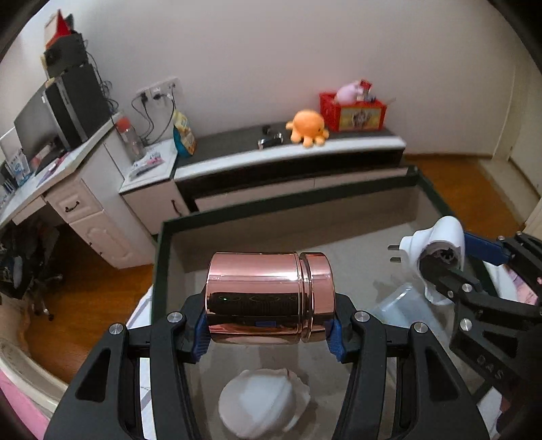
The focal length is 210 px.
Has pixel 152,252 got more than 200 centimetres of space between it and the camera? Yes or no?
no
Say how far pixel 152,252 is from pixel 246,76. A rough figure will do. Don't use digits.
one hundred eight centimetres
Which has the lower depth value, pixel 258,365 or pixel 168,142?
pixel 258,365
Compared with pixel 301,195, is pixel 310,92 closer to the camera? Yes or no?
no
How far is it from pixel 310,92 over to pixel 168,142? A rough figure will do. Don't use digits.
eighty-three centimetres
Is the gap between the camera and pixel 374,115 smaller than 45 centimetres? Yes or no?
no
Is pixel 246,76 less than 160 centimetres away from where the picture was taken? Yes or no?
yes
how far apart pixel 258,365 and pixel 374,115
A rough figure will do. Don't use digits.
one hundred seventeen centimetres
